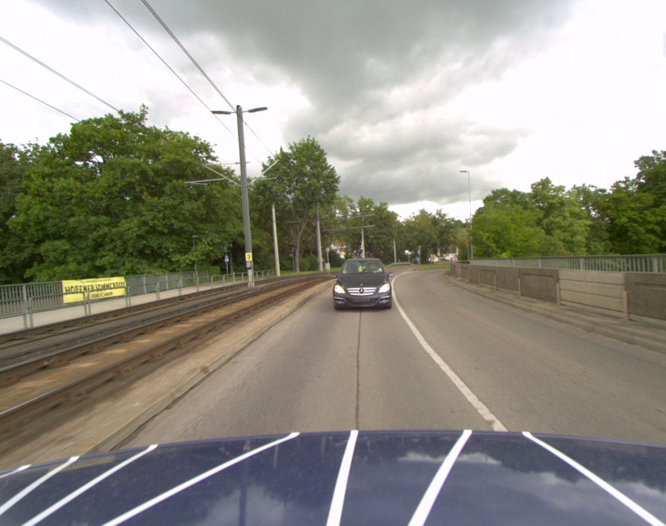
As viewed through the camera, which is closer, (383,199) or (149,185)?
(149,185)

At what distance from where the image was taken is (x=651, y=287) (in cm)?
523

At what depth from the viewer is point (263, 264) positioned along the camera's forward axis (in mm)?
46089

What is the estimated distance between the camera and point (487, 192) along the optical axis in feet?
146

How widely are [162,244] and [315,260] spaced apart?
2587 cm

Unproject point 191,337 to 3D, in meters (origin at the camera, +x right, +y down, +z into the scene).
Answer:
(-2.97, 1.60, 7.37)

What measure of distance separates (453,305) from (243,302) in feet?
26.1

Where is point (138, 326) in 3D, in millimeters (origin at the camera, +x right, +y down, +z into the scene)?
(-4633, 1516, 8377)

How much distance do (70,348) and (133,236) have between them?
769 inches

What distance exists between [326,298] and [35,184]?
24.6 m

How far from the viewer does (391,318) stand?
816cm

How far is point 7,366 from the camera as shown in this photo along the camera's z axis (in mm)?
5398

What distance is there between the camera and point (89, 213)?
986 inches

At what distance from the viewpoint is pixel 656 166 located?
161 ft

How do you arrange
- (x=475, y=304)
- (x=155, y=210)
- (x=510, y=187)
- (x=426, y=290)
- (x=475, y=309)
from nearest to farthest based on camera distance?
(x=475, y=309) < (x=475, y=304) < (x=426, y=290) < (x=155, y=210) < (x=510, y=187)

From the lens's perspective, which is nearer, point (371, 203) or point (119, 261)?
point (119, 261)

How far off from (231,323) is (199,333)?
0.83 m

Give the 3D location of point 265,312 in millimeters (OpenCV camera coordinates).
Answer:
(-2101, 1567, 10797)

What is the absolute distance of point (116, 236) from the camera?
24717mm

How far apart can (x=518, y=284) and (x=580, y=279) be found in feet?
10.5

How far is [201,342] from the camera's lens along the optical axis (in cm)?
671

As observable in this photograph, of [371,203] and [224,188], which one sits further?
[371,203]

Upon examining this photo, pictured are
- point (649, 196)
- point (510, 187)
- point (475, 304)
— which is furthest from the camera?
point (649, 196)
